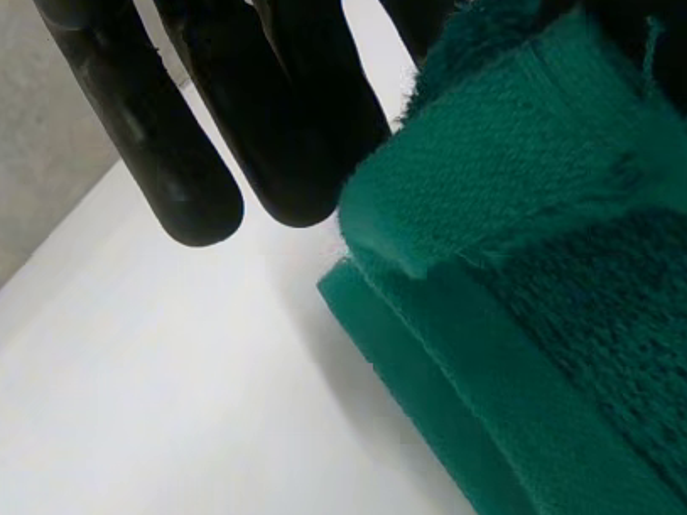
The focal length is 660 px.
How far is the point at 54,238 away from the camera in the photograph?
558 mm

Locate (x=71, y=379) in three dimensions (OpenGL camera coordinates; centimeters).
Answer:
(-14.0, -6.2, -34.9)

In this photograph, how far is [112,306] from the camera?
374 millimetres

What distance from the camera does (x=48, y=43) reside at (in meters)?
0.521

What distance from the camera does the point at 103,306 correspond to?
1.260ft

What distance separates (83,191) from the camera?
0.574 m

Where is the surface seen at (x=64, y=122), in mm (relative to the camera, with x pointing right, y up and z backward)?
(-228, 111, -548)

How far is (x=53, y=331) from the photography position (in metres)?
0.417

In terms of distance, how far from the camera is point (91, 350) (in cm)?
35.4

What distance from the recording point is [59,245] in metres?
0.534

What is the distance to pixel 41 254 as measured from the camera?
1.835ft
